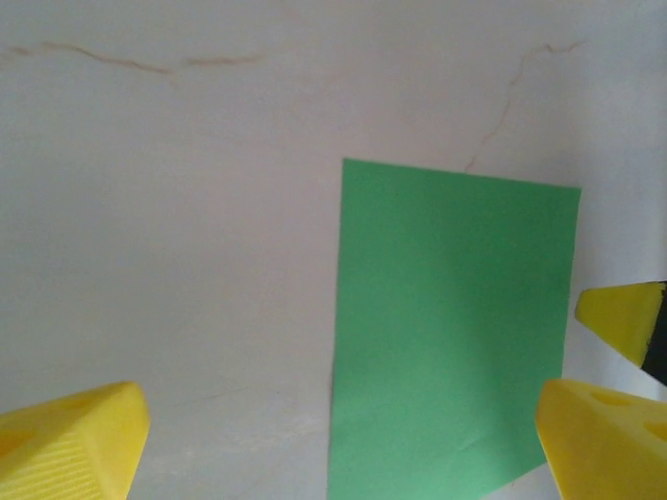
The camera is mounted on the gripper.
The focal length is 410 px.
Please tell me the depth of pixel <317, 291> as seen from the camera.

Roughly 17.1 centimetres.

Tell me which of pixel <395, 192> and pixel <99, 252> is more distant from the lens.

Pixel <395, 192> is further.

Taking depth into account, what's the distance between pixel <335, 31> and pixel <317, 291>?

Best guess: 10.4 centimetres.

